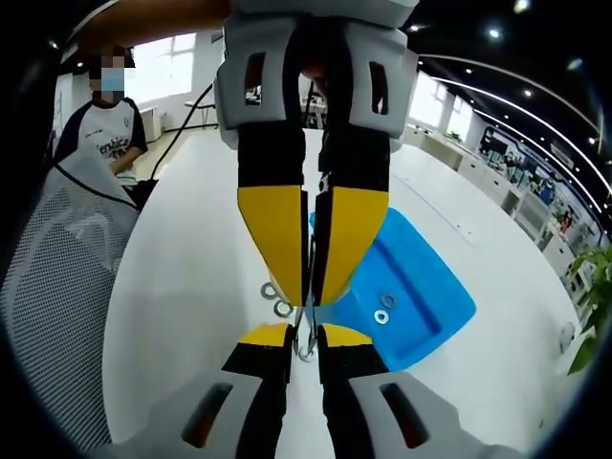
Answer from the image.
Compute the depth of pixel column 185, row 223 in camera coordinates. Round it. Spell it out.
twenty-four centimetres
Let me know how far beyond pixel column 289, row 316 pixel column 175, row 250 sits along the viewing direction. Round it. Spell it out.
three centimetres
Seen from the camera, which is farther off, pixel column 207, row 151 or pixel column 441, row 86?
pixel column 441, row 86
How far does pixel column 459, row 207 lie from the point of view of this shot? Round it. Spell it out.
forty-three centimetres
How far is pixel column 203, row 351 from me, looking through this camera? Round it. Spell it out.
thirteen centimetres
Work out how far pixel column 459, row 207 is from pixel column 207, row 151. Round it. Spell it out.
seventy centimetres
